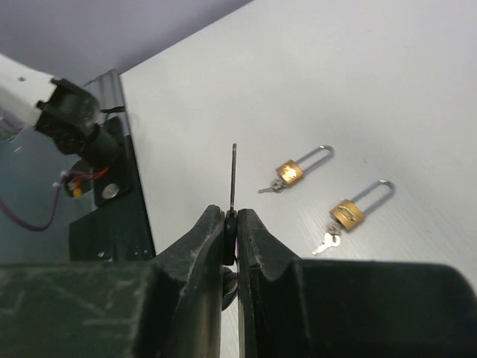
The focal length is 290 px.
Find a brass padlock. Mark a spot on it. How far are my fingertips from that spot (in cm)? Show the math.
Where the fingertips would meet: at (231, 213), depth ≈ 14.9 cm
Brass padlock: at (291, 173), depth ≈ 38.5 cm
Ahead = object depth - fingertip depth = 38.5 - 14.9 = 23.6 cm
Right of the fingertips ≈ 7.4 cm
Down from the fingertips ≈ -2.3 cm
Distance = sqrt(ahead^2 + right^2 + down^2) = sqrt(23.6^2 + 7.4^2 + (-2.3)^2) = 24.8 cm
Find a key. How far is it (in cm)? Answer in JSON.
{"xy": [330, 240], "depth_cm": 33.4}
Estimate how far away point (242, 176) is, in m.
0.421
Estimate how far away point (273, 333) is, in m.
0.056
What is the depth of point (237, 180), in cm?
42.0
